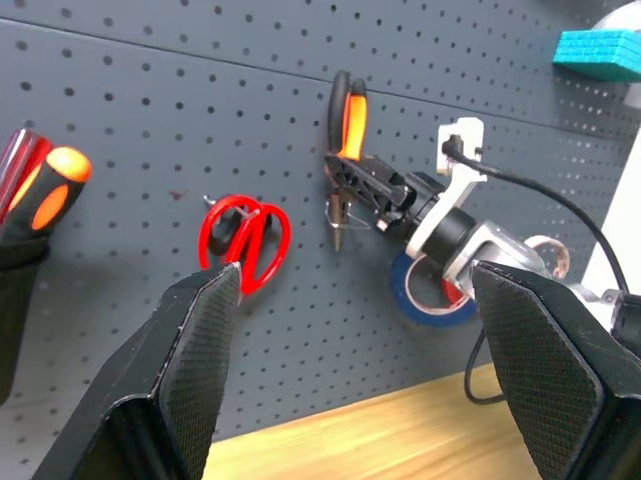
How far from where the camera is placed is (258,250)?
0.349 metres

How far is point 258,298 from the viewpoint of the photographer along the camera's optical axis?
0.410m

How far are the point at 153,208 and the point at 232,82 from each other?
12.2 centimetres

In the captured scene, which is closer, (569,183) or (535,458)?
(535,458)

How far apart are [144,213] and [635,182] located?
0.756m

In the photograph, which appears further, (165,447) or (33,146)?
(33,146)

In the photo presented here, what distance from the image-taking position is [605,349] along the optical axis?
65 mm

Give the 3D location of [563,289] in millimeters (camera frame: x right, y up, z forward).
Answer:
(50, -10, 80)

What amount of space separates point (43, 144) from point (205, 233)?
0.438 feet

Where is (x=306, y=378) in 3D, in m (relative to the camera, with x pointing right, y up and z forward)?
(-0.014, -0.171, 0.492)

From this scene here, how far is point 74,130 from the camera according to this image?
0.285m

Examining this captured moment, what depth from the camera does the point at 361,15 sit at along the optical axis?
356 mm

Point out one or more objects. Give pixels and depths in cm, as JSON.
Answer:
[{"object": "board", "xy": [358, 273], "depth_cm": 45.9}]

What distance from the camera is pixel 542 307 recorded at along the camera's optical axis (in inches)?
2.96

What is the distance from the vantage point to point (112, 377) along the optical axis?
0.063m

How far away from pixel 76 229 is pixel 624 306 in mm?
407

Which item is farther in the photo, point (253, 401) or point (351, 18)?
point (253, 401)

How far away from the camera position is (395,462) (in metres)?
0.437
